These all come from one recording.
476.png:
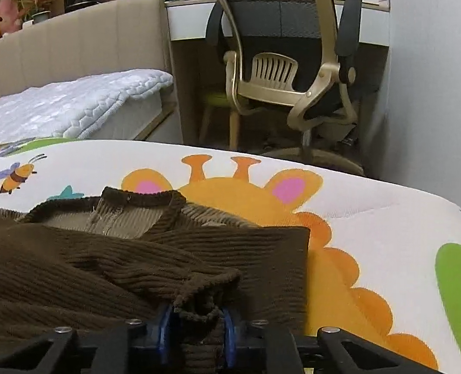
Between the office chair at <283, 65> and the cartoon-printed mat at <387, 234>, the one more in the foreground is the cartoon-printed mat.
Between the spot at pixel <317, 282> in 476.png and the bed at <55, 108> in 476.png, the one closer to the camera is the spot at pixel <317, 282> in 476.png.
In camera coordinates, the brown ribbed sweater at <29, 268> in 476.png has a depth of 137 millimetres.
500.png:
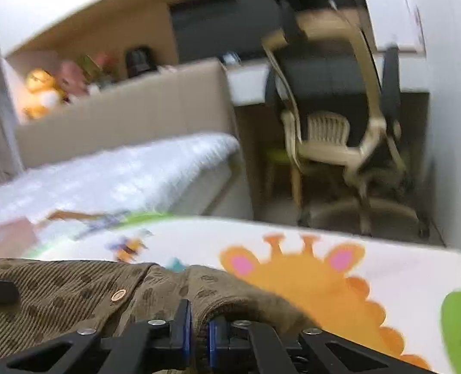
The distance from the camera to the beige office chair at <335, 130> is 1114 millimetres.
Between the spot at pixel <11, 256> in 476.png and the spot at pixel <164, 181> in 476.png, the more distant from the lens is the spot at pixel <164, 181> in 476.png.
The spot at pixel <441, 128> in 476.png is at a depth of 776 millimetres.
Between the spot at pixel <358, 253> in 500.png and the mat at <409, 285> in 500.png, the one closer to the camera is the mat at <409, 285> in 500.png.
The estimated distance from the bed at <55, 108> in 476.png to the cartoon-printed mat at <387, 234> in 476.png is 796 millimetres.
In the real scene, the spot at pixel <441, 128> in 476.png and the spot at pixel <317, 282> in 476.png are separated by 846 millimetres, point to point.
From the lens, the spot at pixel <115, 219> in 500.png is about 590 millimetres away.
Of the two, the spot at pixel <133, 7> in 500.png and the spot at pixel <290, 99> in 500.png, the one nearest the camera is the spot at pixel <290, 99> in 500.png.
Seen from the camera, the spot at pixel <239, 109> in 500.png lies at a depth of 1505 millimetres.
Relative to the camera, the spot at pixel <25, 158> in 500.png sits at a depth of 1796 millimetres.
